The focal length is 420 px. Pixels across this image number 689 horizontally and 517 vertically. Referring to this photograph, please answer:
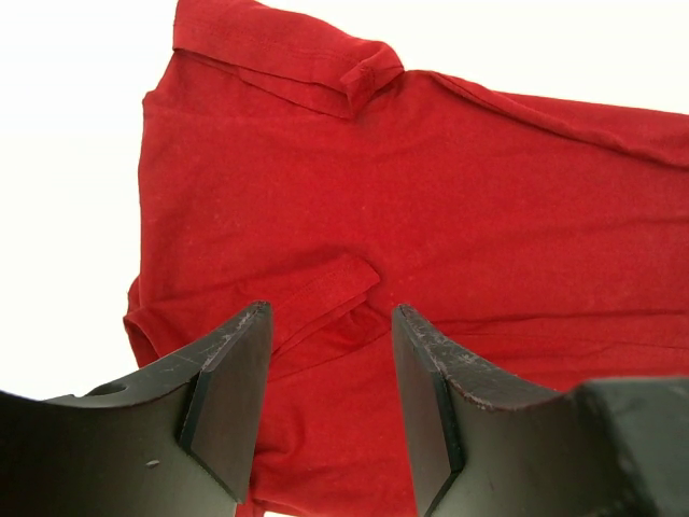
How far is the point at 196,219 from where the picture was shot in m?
0.323

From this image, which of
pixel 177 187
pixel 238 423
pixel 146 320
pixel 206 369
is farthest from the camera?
pixel 177 187

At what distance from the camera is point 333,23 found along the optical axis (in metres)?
0.329

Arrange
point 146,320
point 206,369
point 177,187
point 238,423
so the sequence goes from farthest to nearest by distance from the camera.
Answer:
point 177,187
point 146,320
point 238,423
point 206,369

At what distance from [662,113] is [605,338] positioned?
0.166 m

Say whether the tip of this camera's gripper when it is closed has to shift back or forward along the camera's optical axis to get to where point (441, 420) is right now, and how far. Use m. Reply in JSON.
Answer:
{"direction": "back", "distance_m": 0.077}

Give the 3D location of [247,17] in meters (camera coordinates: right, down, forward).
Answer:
(-0.077, -0.189, 0.320)

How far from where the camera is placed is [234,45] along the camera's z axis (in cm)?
32.2

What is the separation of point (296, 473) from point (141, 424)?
0.282 meters

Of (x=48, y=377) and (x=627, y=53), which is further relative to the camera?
(x=48, y=377)

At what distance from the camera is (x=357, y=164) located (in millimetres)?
322

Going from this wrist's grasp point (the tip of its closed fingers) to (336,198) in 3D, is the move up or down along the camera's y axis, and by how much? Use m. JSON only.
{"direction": "up", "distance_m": 0.066}

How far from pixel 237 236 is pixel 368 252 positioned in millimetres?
101

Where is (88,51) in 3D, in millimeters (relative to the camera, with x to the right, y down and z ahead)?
(-216, -178, 347)

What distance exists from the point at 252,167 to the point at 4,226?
21.8 centimetres

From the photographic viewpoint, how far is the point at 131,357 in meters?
0.335

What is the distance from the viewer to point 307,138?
0.325m

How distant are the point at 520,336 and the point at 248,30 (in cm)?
30.6

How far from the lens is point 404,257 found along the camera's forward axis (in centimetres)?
31.6

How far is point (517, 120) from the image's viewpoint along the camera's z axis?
311mm

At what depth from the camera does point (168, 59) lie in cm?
34.1

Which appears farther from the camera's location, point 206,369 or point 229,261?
point 229,261

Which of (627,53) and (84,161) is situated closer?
(627,53)

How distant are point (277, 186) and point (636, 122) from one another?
0.876 ft

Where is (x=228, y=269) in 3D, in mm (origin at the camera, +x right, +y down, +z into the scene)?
(-90, 4, 321)

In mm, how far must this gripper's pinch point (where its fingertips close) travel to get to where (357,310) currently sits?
165

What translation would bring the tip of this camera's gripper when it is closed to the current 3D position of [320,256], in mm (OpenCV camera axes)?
(-15, -22, 171)
